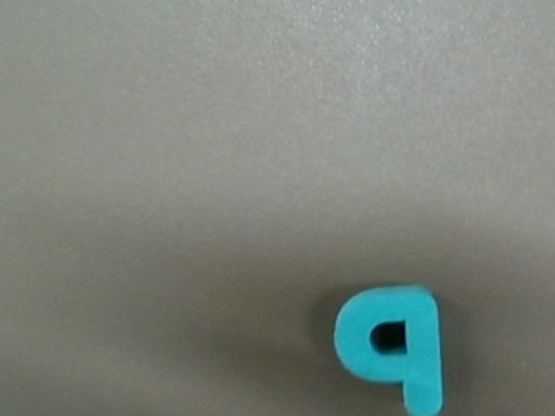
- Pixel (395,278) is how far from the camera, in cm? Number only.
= 17.5
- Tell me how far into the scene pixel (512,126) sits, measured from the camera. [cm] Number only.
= 16.8
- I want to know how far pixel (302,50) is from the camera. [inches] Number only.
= 6.8
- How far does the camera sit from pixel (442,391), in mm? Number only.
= 171
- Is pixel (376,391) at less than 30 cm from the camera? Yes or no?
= yes
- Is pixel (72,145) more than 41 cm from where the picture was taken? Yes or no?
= no
